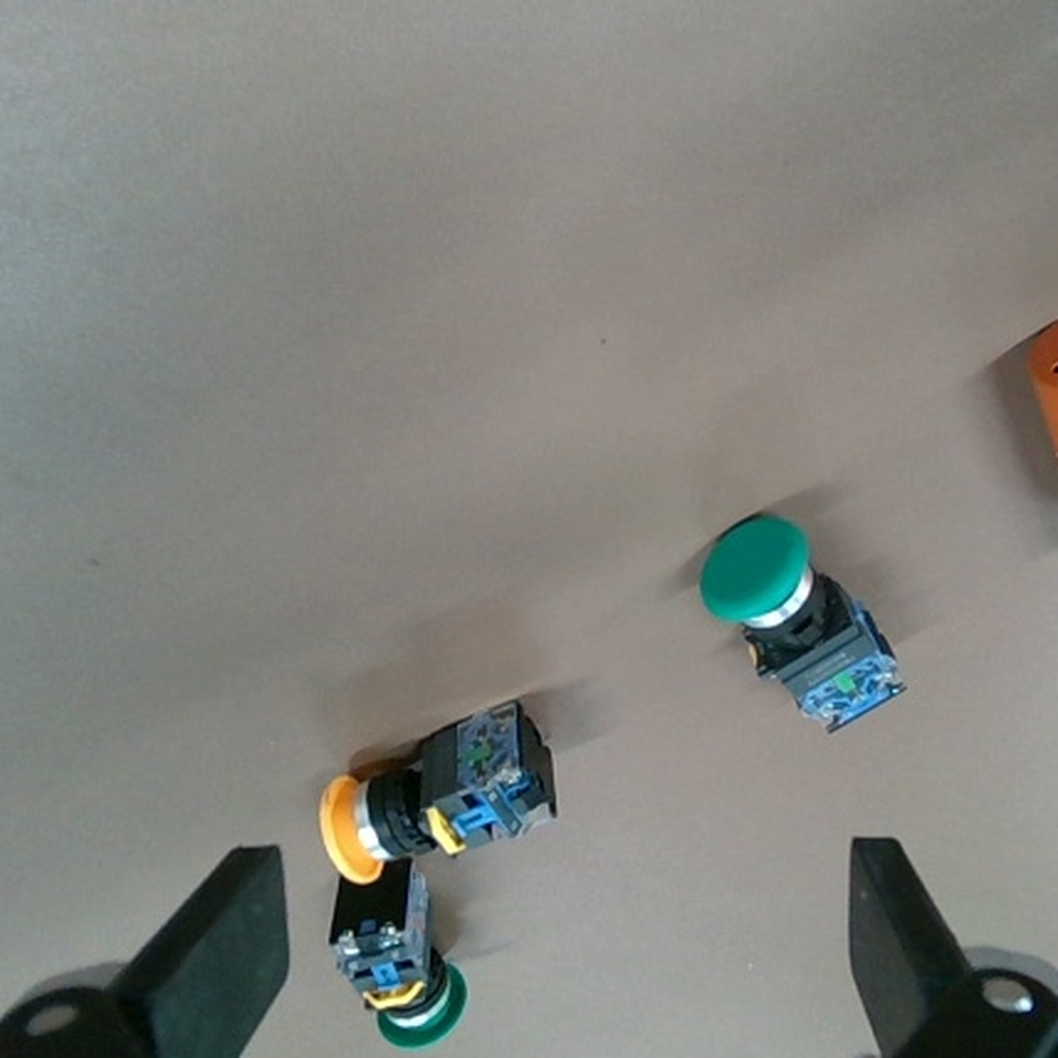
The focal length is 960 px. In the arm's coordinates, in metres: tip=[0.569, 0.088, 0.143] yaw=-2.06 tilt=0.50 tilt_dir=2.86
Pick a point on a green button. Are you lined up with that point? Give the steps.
Green button: at (755, 567)
Going straight down, the gripper lands at: (540, 440)
Error right in the picture ≈ 0.064 m
Error up in the picture ≈ -0.040 m
Picture right, in the arm's axes = (cos(yaw), sin(yaw)) = (cos(-2.06), sin(-2.06)) = (-0.470, -0.883)
Picture up, in the arm's axes = (-sin(yaw), cos(yaw)) = (0.883, -0.470)
Move = error right × picture right + error up × picture up = 0.064 × (-0.470, -0.883) + (-0.040) × (0.883, -0.470) = (-0.065, -0.038) m
Goal = tip + move = (0.569, 0.088) + (-0.065, -0.038) = (0.504, 0.050) m
Length of the move = √((-0.065)² + (-0.038)²) = 0.075 m
Lined up (within 0.02 m)? 0.075 ≥ 0.02, so no
